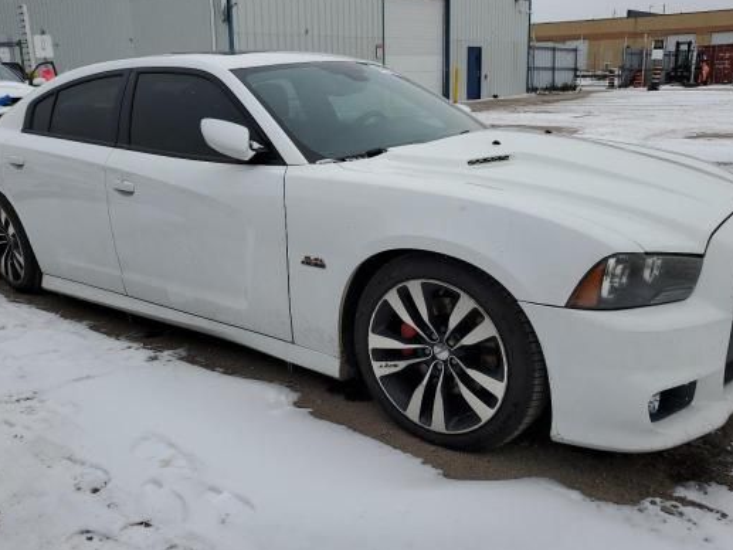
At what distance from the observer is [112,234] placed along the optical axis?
3.72 meters

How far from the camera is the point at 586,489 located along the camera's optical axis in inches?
99.4

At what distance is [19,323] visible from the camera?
4.17 meters

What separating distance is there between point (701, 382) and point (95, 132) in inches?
124

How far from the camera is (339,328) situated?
2950 millimetres

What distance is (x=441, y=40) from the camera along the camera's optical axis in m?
25.3

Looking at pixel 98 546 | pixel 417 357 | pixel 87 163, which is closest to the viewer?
pixel 98 546

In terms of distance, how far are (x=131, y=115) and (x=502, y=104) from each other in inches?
911

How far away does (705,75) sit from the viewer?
128 feet

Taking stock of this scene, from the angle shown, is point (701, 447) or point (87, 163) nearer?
point (701, 447)

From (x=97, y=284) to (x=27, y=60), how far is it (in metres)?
23.2

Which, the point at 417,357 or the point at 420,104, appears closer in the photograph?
the point at 417,357

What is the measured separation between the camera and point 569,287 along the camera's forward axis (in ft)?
7.53

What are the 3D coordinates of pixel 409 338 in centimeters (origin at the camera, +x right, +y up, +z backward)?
(16, -24, -280)

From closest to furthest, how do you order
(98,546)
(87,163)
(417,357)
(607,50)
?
(98,546)
(417,357)
(87,163)
(607,50)

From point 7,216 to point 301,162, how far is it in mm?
2385

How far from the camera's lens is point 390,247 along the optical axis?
2.68 meters

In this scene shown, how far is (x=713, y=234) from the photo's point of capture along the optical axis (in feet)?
8.07

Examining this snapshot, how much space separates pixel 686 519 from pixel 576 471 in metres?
0.40

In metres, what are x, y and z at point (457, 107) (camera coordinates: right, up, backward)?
(0.51, 0.94, -4.07)

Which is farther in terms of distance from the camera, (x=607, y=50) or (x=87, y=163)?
(x=607, y=50)

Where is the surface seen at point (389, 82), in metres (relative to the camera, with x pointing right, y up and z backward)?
(0.12, 1.04, -3.92)

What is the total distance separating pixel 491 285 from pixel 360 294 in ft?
2.06
